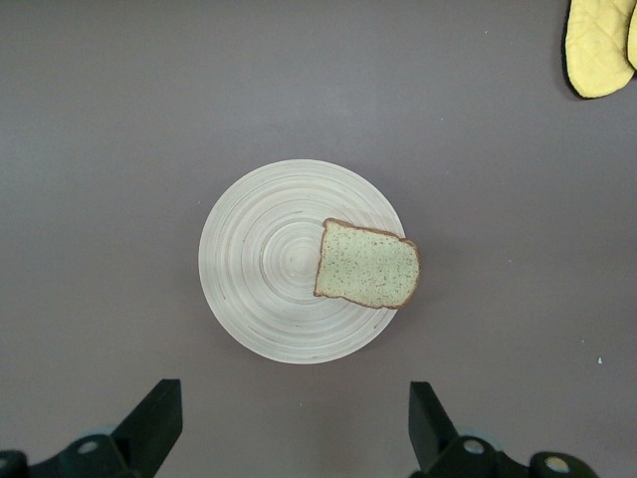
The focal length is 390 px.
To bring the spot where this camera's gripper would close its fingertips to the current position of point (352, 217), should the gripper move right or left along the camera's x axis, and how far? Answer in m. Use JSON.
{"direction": "right", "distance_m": 0.055}

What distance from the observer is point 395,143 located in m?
0.55

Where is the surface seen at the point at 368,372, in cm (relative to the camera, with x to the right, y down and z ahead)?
(7.5, 20.6, 61.3)

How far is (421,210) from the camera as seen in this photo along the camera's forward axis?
0.57 meters

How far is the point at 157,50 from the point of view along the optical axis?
0.53 meters

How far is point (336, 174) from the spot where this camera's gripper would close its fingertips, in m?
0.40

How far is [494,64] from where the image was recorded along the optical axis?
1.736 ft

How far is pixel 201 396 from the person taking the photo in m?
0.62

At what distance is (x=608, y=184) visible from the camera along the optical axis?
556 mm

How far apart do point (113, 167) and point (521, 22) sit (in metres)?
0.61

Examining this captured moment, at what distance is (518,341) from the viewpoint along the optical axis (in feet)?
1.97

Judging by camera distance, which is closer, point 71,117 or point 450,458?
point 450,458

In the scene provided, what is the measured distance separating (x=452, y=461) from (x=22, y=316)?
713 mm

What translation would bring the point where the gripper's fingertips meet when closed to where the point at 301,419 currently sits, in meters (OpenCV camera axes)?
(-0.023, 0.226, 0.464)

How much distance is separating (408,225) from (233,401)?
0.40 metres

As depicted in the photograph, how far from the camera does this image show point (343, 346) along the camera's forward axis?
57.4 cm

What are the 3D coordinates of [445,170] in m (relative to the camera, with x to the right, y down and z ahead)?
(0.179, -0.105, 0.556)

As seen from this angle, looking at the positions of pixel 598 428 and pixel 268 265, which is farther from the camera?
pixel 598 428

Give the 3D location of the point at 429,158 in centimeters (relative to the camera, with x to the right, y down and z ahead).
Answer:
(15.5, -12.1, 55.4)

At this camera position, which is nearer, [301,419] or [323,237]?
[323,237]

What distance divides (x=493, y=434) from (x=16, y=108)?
2.892 feet

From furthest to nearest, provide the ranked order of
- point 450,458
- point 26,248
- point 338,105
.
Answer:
point 26,248 > point 338,105 > point 450,458

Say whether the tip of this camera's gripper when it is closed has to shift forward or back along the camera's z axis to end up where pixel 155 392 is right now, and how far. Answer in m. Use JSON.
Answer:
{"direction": "back", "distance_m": 0.022}

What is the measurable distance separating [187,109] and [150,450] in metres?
0.51

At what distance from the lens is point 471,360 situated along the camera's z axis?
1.988 ft

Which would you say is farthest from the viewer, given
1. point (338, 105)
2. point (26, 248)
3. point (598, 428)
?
point (598, 428)

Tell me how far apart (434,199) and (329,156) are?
165 mm
